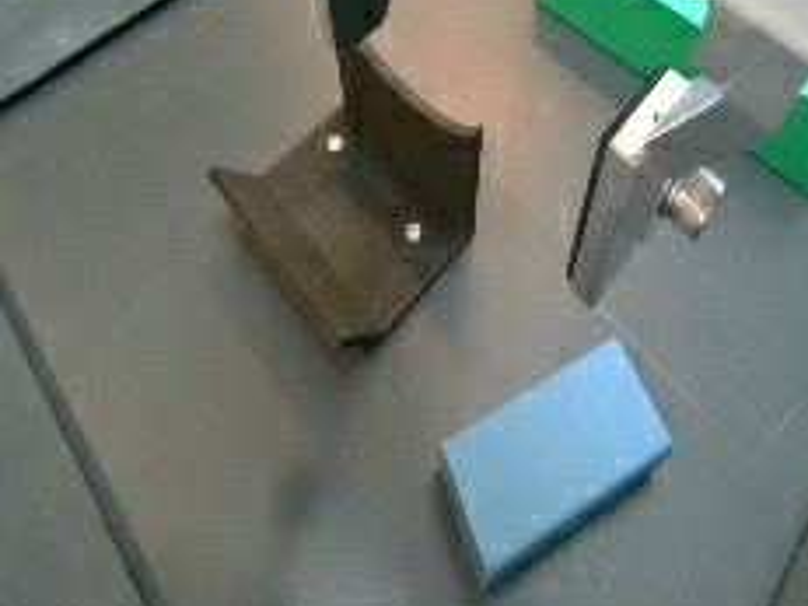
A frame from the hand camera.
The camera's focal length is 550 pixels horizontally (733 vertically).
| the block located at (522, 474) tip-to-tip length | 10 cm. |
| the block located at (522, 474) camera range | 25 cm. |
